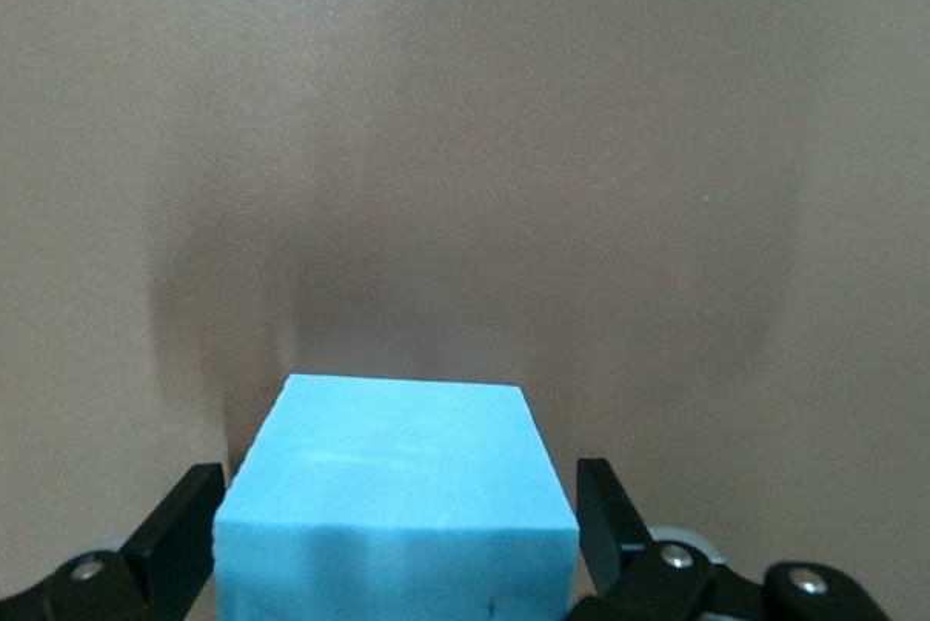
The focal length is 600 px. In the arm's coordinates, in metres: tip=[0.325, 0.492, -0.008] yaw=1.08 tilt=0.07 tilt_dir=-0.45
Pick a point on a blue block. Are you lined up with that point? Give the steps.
Blue block: at (387, 498)
Going straight down, the gripper lands at: (401, 470)
Gap right in the picture ≈ 0.002 m
Gap up in the picture ≈ 0.027 m, after correcting for the viewing angle (in raw pixels, the point is below the landing spot)
Picture right, in the arm's axes = (cos(yaw), sin(yaw)) = (cos(1.08), sin(1.08)) = (0.471, 0.882)
Picture up, in the arm's axes = (-sin(yaw), cos(yaw)) = (-0.882, 0.471)
Move = gap right × picture right + gap up × picture up = 0.002 × (0.471, 0.882) + 0.027 × (-0.882, 0.471) = (-0.023, 0.014) m
Goal = tip + move = (0.325, 0.492) + (-0.023, 0.014) = (0.302, 0.506) m
Distance to move = √((-0.023)² + 0.014²) = 0.027 m
Lined up (within 0.02 m)? 0.027 ≥ 0.02, so no
